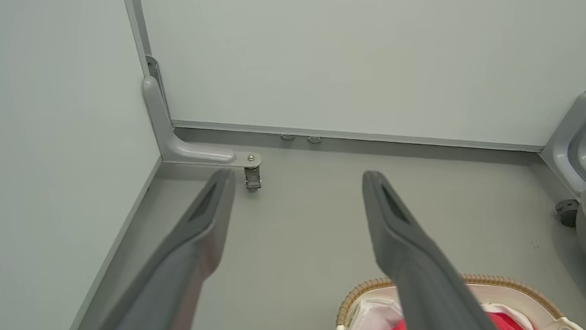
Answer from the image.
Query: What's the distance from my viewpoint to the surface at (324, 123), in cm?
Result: 75.8 centimetres
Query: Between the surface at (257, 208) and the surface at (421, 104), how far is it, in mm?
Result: 429 millimetres
